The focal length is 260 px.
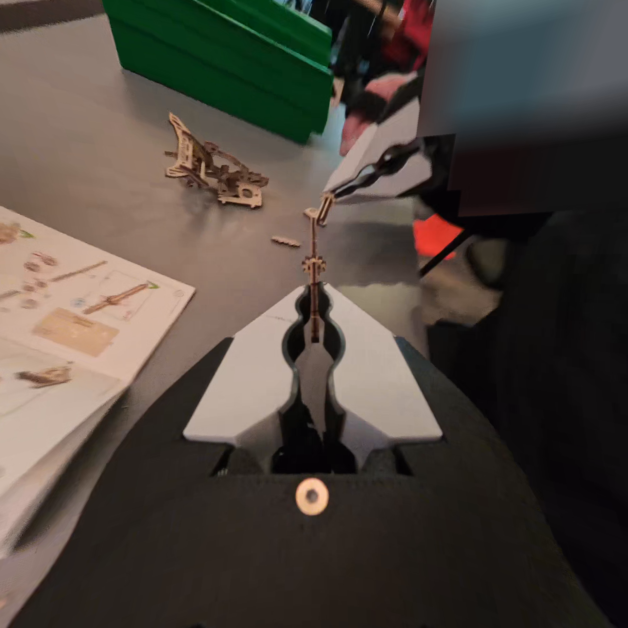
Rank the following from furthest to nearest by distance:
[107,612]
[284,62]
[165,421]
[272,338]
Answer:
[284,62] → [272,338] → [165,421] → [107,612]

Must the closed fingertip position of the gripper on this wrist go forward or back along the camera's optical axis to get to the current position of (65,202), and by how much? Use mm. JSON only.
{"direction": "forward", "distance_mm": 73}

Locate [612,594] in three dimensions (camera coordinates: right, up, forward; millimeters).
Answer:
(191, -179, 168)

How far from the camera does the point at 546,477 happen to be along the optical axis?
187 mm

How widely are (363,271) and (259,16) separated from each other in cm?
48.0

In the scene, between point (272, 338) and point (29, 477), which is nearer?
point (272, 338)

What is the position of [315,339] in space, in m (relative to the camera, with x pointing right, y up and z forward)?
(0.001, -0.013, 0.136)

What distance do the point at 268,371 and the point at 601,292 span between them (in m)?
0.26

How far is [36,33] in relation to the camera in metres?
0.32

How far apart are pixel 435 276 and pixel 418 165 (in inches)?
61.48

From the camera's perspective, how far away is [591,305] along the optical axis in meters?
0.20

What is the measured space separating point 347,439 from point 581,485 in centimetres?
21.1

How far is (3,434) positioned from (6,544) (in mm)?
52

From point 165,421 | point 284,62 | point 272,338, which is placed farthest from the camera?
point 284,62

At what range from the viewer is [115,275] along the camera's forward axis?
208 millimetres

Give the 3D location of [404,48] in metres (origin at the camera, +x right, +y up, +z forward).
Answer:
(0.620, 1.823, 1.812)

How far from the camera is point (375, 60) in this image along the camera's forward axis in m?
1.93

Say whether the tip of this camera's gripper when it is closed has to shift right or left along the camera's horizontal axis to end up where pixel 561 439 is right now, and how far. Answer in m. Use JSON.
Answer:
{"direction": "right", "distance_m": 0.171}

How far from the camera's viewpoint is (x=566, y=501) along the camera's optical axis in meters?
0.18

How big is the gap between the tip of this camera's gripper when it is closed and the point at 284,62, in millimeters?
360

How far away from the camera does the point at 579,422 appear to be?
6.94 inches

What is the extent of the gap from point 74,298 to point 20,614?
201mm

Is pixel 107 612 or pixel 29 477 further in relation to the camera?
pixel 29 477

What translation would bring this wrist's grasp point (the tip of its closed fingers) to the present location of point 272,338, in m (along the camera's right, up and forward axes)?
(-0.015, -0.024, -0.057)

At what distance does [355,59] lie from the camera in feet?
6.39

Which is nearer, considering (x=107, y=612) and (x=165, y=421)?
(x=107, y=612)

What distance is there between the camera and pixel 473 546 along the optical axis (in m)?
0.04
